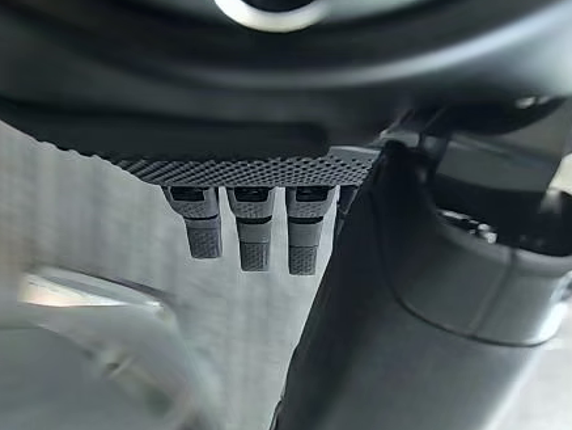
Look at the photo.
Say whether the surface at (81, 249) is located less than 0.41 m from the camera that shot this.
No
quick check: the surface at (101, 237) or the surface at (145, 169) closer to cam?
surface at (145, 169)
Can you measure the surface at (68, 164) to the surface at (323, 321) in m? Digits only.
0.60
Which one is more in the foreground, the surface at (323, 321) or the surface at (68, 164)?
surface at (323, 321)
What distance separates the surface at (225, 140) from the camera in m? Digits only.
0.06
Estimate how far the surface at (81, 249) lies from the surface at (166, 125) in the physical scene. Use m. Digits only.
0.59
